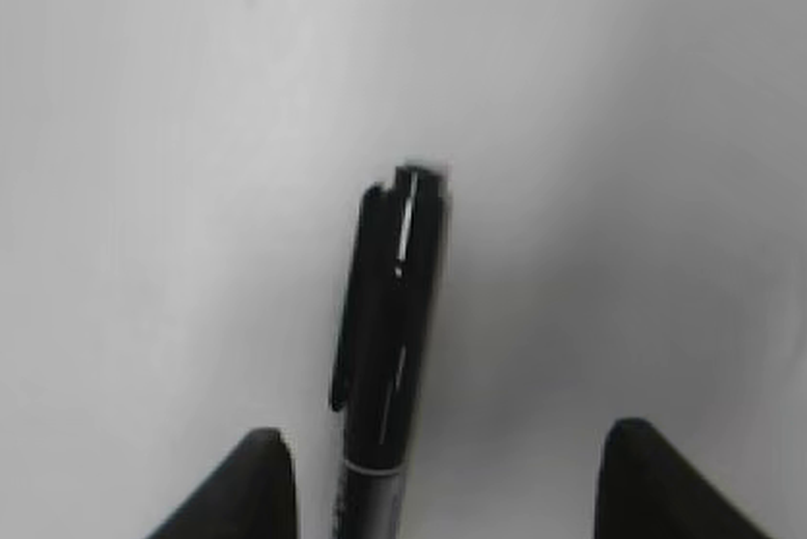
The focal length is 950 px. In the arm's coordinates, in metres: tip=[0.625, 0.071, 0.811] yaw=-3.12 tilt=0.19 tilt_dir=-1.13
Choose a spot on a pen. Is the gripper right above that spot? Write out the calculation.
Pen: at (396, 259)
Where the gripper would land: (461, 392)
Gap right in the image ≈ -0.011 m
Gap up in the image ≈ 0.023 m
Image right, in the arm's axes = (cos(yaw), sin(yaw)) = (cos(-3.12), sin(-3.12)) = (-1.000, -0.022)
Image up, in the arm's axes = (-sin(yaw), cos(yaw)) = (0.022, -1.000)
Move = gap right × image right + gap up × image up = -0.011 × (-1.000, -0.022) + 0.023 × (0.022, -1.000) = (0.012, -0.023) m
Goal = tip + move = (0.625, 0.071) + (0.012, -0.023) = (0.637, 0.048) m
Distance to move = √(0.012² + (-0.023)²) = 0.026 m
Lined up (within 0.02 m)? 0.026 ≥ 0.02, so no
